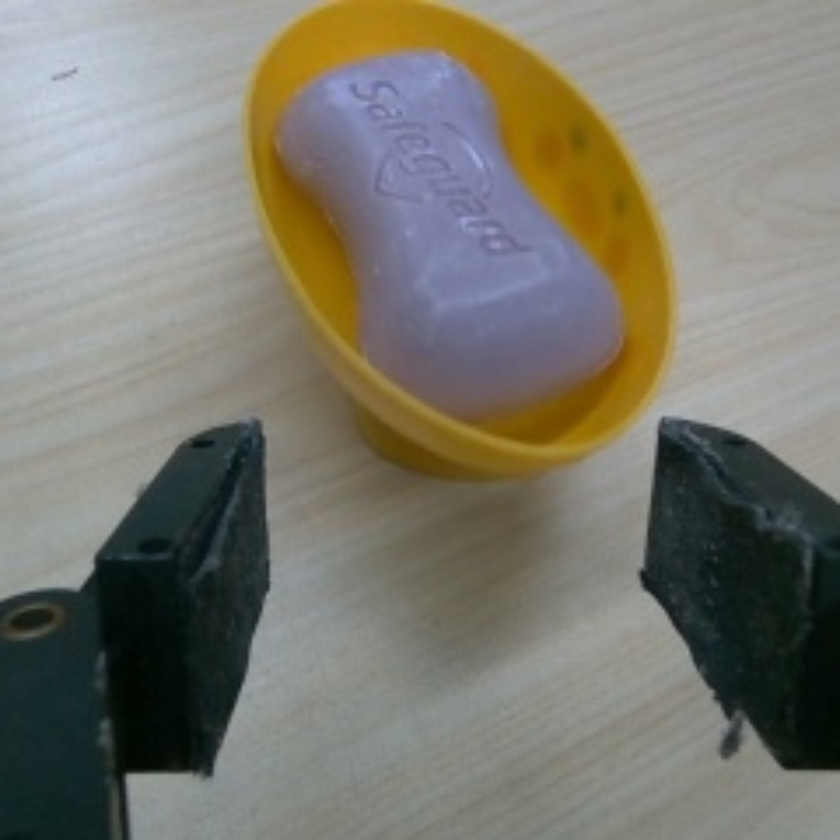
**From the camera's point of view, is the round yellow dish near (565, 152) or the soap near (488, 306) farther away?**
the round yellow dish

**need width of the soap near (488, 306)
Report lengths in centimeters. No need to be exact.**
4 cm

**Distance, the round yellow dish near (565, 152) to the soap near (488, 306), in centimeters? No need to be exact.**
6 cm

